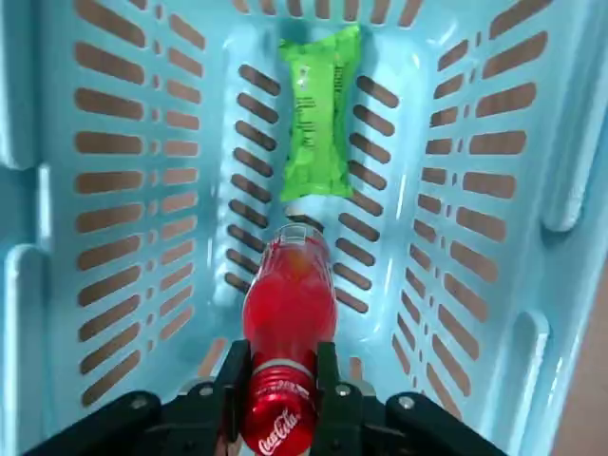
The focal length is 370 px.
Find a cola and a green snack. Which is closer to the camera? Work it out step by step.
Cola: at (285, 294), depth ~ 17.2 cm
Green snack: at (314, 118), depth ~ 25.5 cm
Comparison: 17.2 < 25.5
Closer to the camera: cola
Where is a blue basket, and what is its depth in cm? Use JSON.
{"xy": [43, 284], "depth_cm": 16.0}
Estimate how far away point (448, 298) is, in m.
0.208
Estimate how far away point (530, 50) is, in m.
0.152
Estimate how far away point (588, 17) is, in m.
0.127
